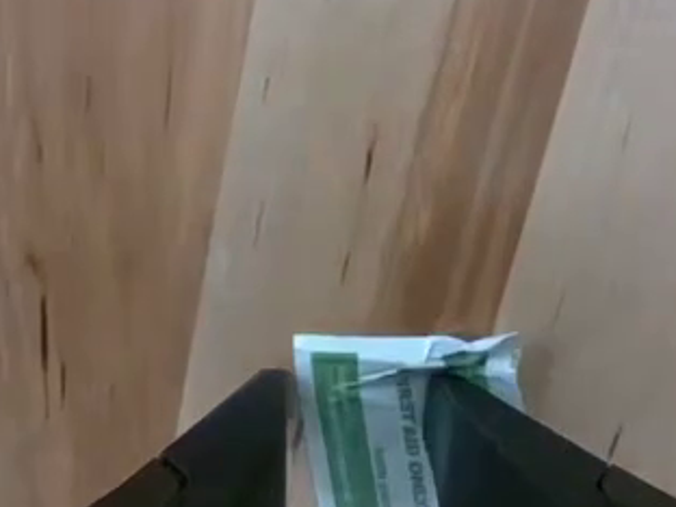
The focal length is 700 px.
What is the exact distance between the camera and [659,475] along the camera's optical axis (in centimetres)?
10.3

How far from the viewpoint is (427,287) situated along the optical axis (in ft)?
0.315

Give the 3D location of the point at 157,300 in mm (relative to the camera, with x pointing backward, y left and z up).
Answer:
(-95, 25, -6)

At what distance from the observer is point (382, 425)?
98mm

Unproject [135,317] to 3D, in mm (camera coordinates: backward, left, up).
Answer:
(-95, 28, -9)

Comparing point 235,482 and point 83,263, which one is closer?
point 235,482

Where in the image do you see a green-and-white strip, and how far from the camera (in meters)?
(391, 495), 0.100 meters

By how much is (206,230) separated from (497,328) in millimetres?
42

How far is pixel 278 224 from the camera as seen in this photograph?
0.093 meters

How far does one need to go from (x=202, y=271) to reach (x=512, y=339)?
4.3 cm

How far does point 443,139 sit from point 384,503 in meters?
0.052

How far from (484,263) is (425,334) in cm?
1.2

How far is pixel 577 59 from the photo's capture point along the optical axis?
9.1cm

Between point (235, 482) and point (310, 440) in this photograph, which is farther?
point (310, 440)

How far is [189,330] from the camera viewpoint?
0.314ft

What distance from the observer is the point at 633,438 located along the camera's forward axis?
0.334 ft

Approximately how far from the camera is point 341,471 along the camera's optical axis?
0.325ft
